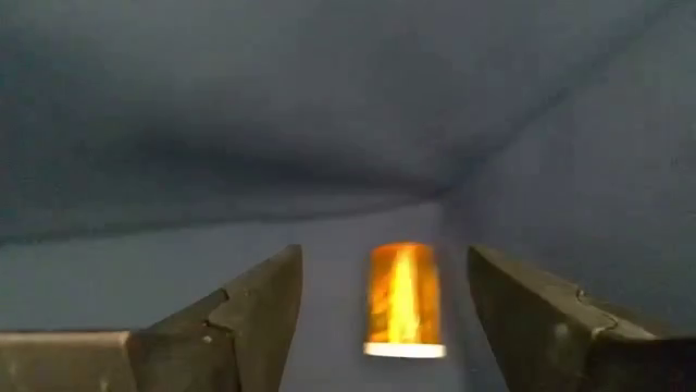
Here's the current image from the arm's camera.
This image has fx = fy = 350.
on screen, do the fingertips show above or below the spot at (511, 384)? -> above
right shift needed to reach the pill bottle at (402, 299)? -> yes
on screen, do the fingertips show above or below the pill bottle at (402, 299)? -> above
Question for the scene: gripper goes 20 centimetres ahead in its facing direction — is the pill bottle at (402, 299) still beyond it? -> no
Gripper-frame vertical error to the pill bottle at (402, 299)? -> down: 8.5 centimetres
